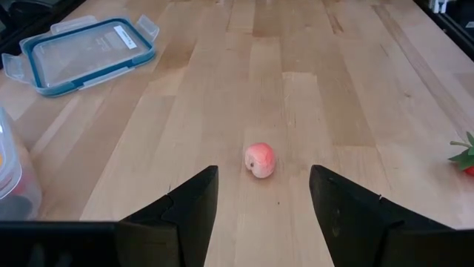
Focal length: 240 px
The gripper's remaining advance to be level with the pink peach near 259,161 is 10.2 cm.
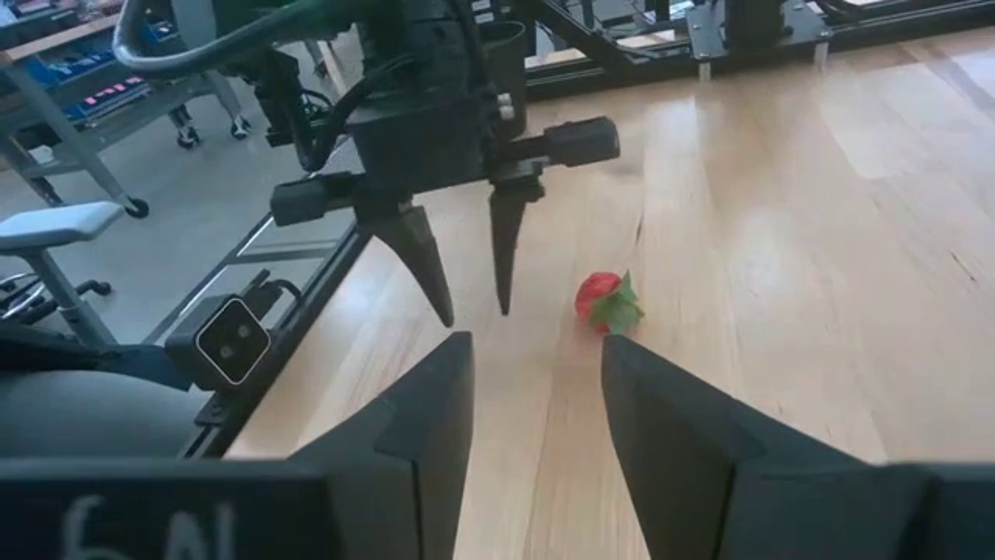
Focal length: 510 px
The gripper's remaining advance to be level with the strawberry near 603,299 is 16.9 cm.
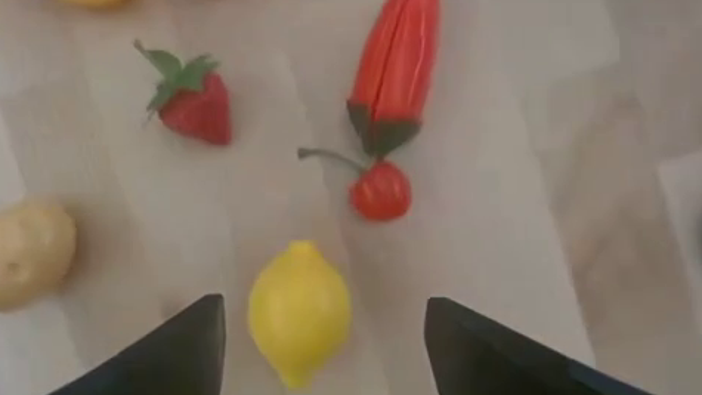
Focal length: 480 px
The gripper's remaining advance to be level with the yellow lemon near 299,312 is 6.9 cm.
